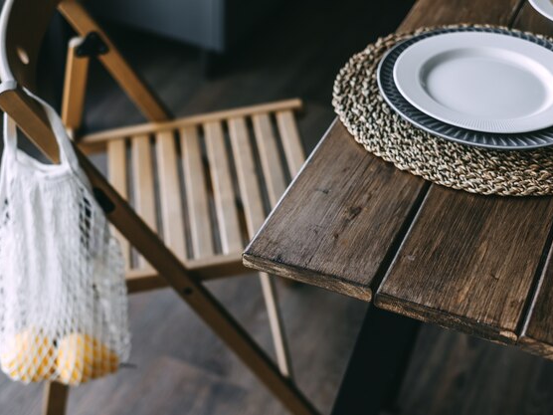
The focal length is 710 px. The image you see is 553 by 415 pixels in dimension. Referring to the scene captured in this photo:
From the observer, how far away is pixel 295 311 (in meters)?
1.55

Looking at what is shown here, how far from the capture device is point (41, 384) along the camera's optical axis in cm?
139

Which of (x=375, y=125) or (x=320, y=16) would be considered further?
(x=320, y=16)

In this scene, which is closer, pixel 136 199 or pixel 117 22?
pixel 136 199

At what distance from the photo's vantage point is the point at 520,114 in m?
0.83

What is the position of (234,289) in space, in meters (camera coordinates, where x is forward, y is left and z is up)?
(1.60, 0.10, -0.18)

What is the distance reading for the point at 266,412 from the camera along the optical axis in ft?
4.47

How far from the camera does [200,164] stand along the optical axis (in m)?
1.30

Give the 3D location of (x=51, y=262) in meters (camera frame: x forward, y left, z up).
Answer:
(0.96, 0.31, -0.07)

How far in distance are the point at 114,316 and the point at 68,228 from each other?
0.56 ft

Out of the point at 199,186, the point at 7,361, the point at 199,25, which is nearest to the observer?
the point at 7,361

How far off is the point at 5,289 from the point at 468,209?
0.65m

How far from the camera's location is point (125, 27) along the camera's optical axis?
2391 millimetres

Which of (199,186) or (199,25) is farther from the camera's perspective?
(199,25)

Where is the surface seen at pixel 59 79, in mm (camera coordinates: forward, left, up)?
(1941, 594, 351)

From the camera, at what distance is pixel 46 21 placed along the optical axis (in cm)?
101

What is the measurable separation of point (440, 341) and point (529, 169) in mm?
811

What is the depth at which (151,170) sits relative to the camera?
4.23ft

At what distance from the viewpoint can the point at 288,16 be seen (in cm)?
255

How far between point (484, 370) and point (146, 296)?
0.74m

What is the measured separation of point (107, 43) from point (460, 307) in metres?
0.82

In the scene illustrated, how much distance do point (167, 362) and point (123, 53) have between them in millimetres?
1206

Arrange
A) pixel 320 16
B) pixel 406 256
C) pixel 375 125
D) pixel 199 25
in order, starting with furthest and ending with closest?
pixel 320 16
pixel 199 25
pixel 375 125
pixel 406 256
